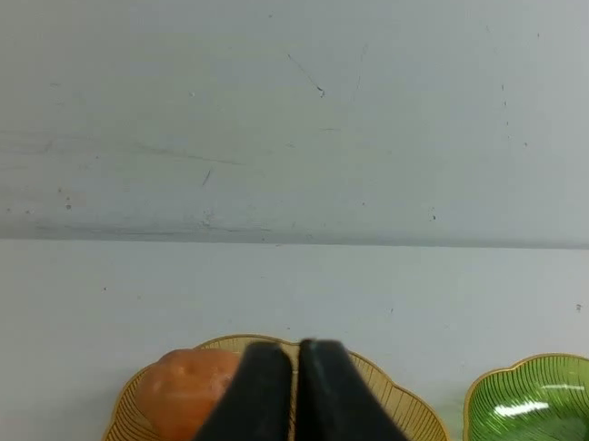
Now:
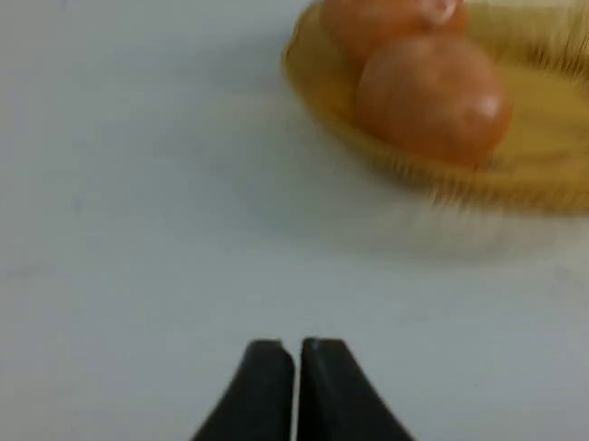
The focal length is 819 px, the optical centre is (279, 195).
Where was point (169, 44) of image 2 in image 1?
[8, 401]
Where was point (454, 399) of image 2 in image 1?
out of view
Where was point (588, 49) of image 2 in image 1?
hidden
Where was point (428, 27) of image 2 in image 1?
hidden
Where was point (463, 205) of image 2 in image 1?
out of view
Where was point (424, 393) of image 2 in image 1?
out of view
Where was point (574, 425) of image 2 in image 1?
out of view
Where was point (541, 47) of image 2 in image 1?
hidden
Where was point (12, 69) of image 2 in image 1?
out of view
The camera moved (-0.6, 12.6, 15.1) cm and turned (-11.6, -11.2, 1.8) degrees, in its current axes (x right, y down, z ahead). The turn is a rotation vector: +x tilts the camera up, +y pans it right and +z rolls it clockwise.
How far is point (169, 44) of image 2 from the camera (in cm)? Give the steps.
Match in image 1: (8, 401)
Lens distortion: small
Corrected for the turn = (8, 401) rotated by (11.6, 11.2, -1.8) degrees = (186, 231)
Disparity in y = 231 - 44 = 187 px
Pixels from centre = 231 - 195 = 36 px
Depth = (focal length * move down - pixels from centre * move ahead) / disparity = (819 * 12.6 - 36 * 15.1) / 187 = (10319.4 - 543.6) / 187 = 9775.8 / 187 = 52.3 cm
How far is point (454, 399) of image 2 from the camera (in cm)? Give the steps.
Match in image 1: out of view, so can't triangulate
Depth: about 30.0 cm
